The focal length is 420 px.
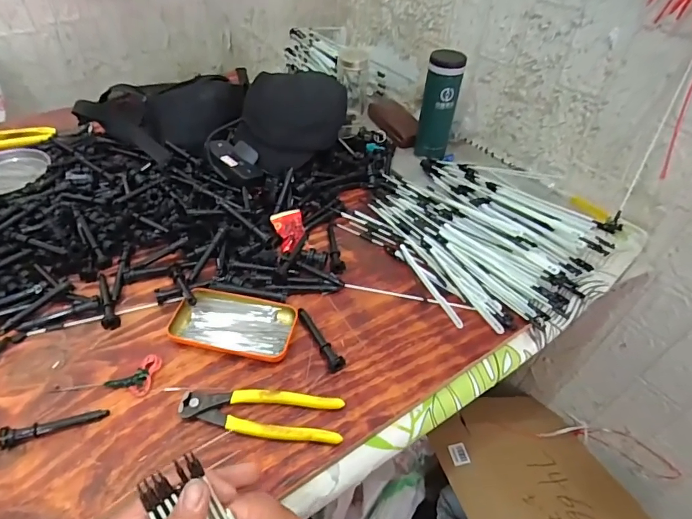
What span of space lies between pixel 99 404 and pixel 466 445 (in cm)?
68.7

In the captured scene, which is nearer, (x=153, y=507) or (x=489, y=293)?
(x=153, y=507)

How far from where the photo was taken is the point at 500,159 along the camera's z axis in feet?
2.797

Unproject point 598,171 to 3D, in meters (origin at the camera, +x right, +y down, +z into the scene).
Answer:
(0.412, -0.145, 0.713)

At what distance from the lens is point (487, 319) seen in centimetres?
54.3

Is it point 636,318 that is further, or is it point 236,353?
point 636,318

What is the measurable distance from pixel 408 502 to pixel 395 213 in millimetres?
614

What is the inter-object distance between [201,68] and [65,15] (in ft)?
2.109

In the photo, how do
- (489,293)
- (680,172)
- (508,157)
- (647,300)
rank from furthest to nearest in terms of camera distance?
(508,157) > (647,300) > (680,172) > (489,293)

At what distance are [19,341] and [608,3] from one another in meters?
0.893

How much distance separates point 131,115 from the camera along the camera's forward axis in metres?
0.768

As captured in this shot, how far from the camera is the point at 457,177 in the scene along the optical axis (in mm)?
732

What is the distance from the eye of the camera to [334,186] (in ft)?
2.325

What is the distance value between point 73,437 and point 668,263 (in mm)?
835

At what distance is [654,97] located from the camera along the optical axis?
1.986 ft

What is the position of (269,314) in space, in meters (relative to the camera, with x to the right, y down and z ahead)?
(-0.096, 0.068, 0.524)

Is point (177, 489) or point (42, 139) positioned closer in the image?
point (177, 489)

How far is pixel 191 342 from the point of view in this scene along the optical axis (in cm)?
49.4

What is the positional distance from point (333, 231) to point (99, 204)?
0.364 meters

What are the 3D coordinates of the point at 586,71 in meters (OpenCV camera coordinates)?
(0.370, -0.291, 0.673)

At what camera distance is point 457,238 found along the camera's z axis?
612mm

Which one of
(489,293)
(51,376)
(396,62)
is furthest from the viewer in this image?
(396,62)

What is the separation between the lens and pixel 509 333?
536 millimetres
